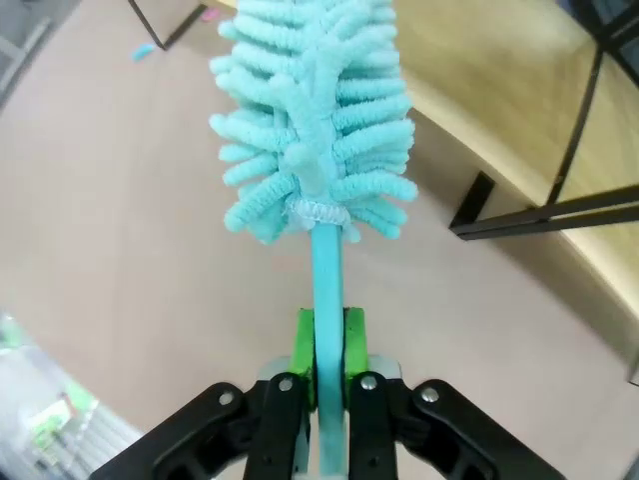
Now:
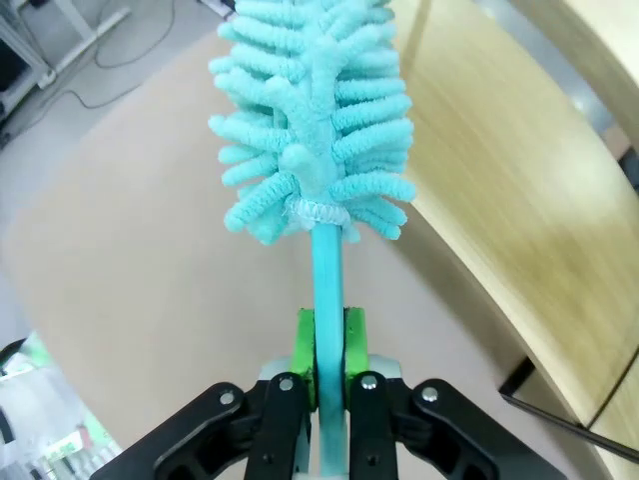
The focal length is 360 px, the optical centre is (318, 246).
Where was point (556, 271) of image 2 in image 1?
[422, 35]
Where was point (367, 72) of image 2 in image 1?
moved
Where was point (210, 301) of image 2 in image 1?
[125, 204]
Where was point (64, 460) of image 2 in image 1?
[54, 435]
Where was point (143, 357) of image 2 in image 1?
[79, 281]
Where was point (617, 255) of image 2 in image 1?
[505, 21]
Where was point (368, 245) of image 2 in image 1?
hidden
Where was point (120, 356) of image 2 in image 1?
[61, 288]
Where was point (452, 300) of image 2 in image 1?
hidden
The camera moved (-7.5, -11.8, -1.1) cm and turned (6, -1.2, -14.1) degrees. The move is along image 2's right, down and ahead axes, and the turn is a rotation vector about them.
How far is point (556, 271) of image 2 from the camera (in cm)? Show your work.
Same point in image 1: (422, 35)
Lens distortion: too large to triangulate
Estimated depth ≈ 23.1 cm
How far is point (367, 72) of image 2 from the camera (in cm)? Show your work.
Same point in image 1: it moved, so can't triangulate
Estimated depth ≈ 10.6 cm
